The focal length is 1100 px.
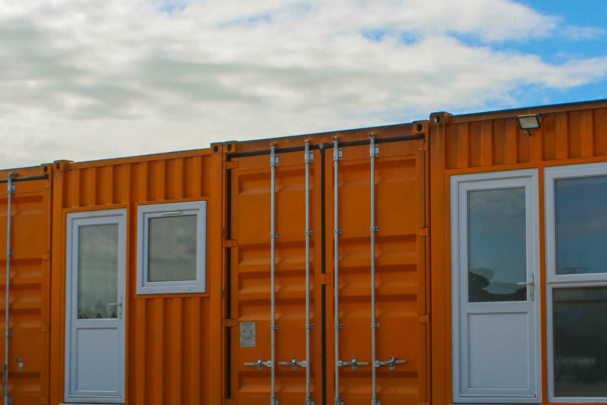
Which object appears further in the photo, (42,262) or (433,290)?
(42,262)

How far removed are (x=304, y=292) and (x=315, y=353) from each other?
59 centimetres

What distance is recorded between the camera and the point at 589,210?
364 inches

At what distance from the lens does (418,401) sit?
989cm

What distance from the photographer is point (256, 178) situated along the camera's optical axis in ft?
36.3

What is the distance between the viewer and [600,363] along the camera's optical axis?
9055 mm

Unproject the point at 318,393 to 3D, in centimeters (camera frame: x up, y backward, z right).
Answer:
(-180, -1045, 15)

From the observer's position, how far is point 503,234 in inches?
379

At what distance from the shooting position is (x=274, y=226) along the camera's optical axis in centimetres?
1083

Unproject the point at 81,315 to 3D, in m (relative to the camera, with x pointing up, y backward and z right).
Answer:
(-1.22, -12.23, -2.37)

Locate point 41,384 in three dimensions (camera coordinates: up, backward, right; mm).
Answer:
(-2000, -12574, -2858)

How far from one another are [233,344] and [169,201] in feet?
5.53

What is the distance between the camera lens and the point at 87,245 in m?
12.3

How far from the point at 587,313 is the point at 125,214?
16.8 feet

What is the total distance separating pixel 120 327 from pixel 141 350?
35 cm

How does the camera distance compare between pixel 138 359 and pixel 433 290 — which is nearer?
pixel 433 290

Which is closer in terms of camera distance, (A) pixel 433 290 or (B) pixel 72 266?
(A) pixel 433 290

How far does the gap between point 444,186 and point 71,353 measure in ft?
15.7

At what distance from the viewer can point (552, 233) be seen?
9.33 metres

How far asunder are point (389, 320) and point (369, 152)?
62.1 inches

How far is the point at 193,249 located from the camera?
1145 centimetres
